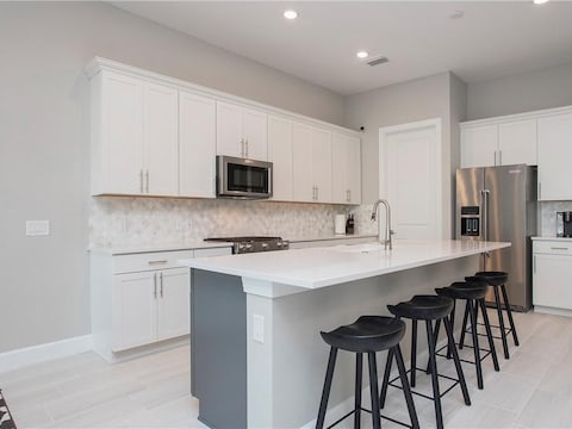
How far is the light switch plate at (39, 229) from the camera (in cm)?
309.0
